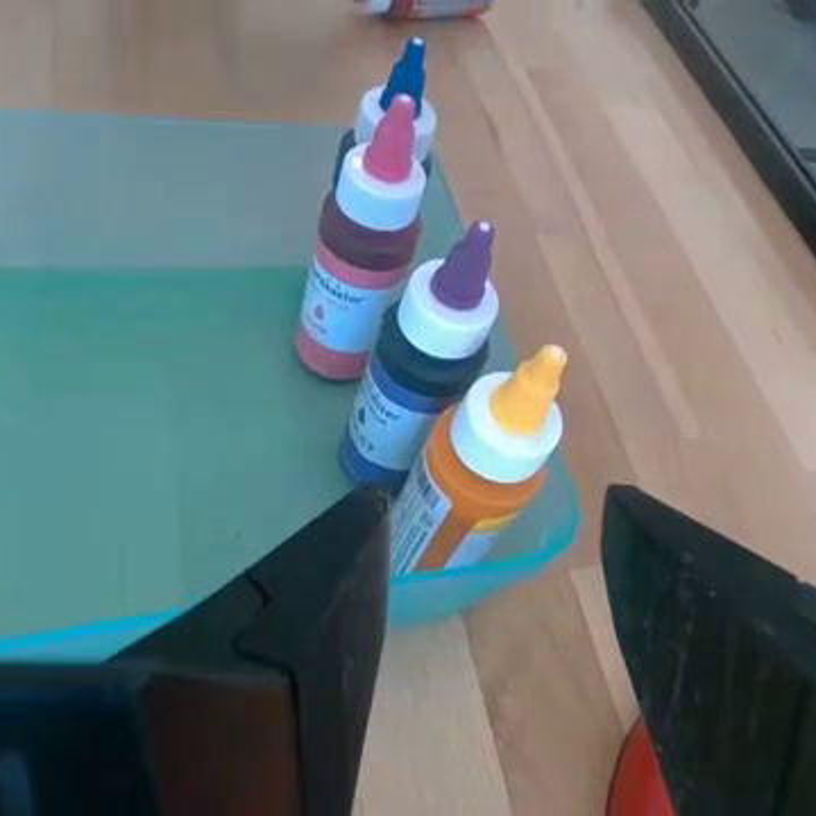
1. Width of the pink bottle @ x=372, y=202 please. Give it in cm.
Roughly 3.3 centimetres
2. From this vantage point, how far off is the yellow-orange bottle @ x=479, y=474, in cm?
Roughly 19.8 centimetres
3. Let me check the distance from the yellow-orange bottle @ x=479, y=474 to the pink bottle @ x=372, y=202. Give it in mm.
Roughly 95 millimetres
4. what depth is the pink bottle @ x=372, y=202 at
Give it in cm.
Roughly 23.4 centimetres
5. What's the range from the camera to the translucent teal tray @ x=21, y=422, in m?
Roughly 0.257 metres
